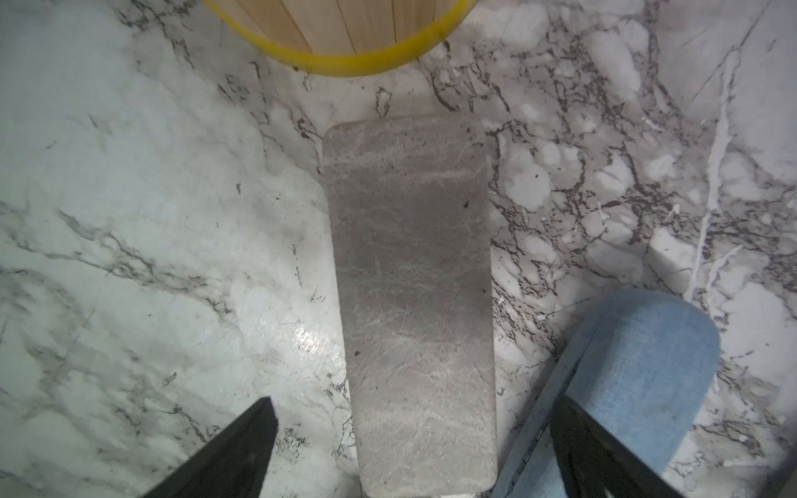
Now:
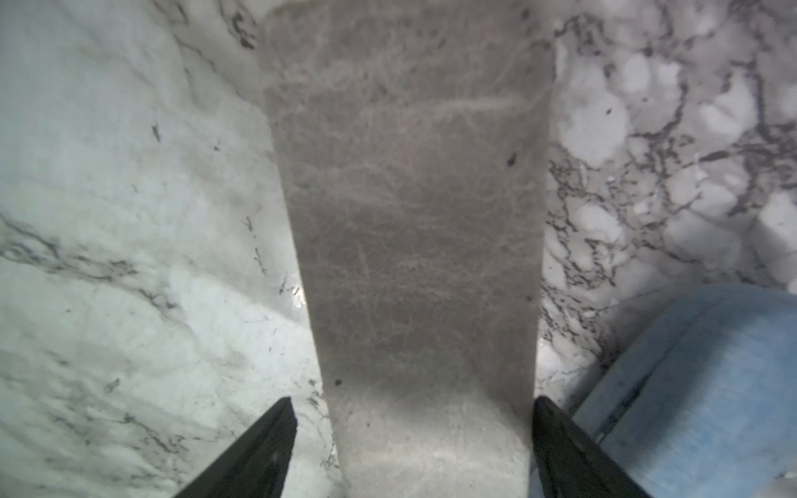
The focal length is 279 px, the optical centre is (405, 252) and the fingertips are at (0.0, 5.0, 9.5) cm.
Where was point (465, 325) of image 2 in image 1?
[443, 309]
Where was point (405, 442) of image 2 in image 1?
[403, 403]
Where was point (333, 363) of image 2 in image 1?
[354, 338]
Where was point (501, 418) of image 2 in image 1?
[471, 382]
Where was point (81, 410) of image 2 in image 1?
[140, 402]
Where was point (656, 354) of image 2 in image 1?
[585, 341]
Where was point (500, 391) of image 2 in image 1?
[469, 359]
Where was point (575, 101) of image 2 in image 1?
[514, 169]
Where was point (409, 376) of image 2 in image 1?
[406, 348]
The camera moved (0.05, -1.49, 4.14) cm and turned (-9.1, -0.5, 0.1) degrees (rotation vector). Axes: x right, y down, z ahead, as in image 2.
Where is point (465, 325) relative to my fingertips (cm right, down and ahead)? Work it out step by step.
Same point in image 1: (443, 309)
Lens distortion: small
With the camera's turn undone = (443, 309) rotated by (9.1, 0.5, -0.1) degrees = (445, 264)
Parallax in y = 264 − 325 = -61 px
Pixels from centre = 264 − 252 = 12 px
Depth = (focal length × move down − pixels from centre × move ahead) ÷ parallax = (279 × (-1.49) − 12 × 4.14) ÷ (-61) = (-415.71 − 49.68) ÷ (-61) = -465.39 ÷ (-61) = 7.6 cm
Right of the camera = (x − centre x) × depth ÷ focal length = (465 − 405) × 7.6 ÷ 279 = 1.6 cm
Down from the camera = (y − centre y) × depth ÷ focal length = (325 − 252) × 7.6 ÷ 279 = 2.0 cm
From the fingertips = (right, down, depth) − fingertips = (1.6, 2.0, 7.6) − (0.0, 5.0, 9.5) = (1.6, -3.0, -1.9) cm
Between the fingers? no
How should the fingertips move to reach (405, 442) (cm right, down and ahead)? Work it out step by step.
Same point in image 1: (403, 403)
Lens distortion: small
With the camera's turn undone = (403, 403) rotated by (9.1, 0.5, -0.1) degrees = (406, 350)
Parallax in y = 350 − 442 = -92 px
Pixels from centre = 350 − 252 = 98 px
Depth = (focal length × move down − pixels from centre × move ahead) ÷ parallax = (279 × (-1.49) − 98 × 4.14) ÷ (-92) = (-415.71 − 405.72) ÷ (-92) = -821.43 ÷ (-92) = 8.9 cm
Right of the camera ≈ 0.0 cm
Down from the camera ≈ 5.7 cm
From the fingertips = (right, down, depth) − fingertips = (0.0, 5.7, 8.9) − (0.0, 5.0, 9.5) = (0.0, 0.7, -0.6) cm
Between the fingers? yes
